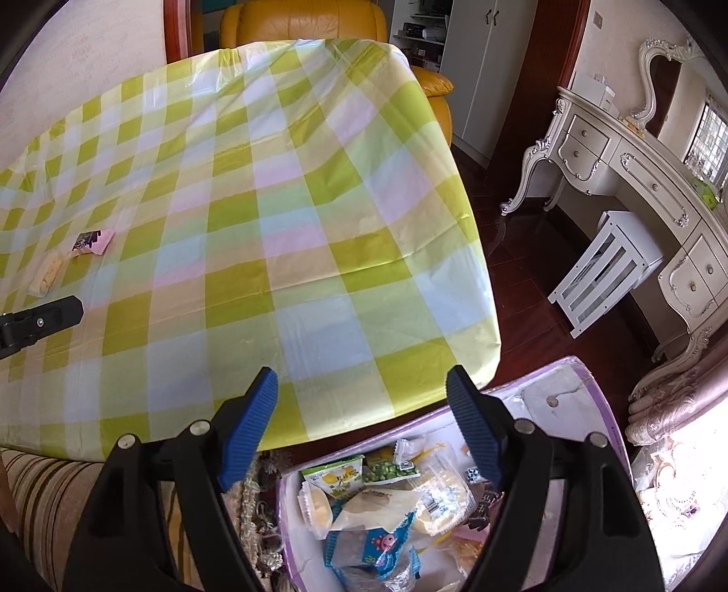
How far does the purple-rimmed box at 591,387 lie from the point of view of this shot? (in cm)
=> 21.1
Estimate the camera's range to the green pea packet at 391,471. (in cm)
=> 22.1
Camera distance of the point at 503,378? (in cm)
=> 82.8
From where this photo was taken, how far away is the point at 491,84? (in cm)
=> 126.1
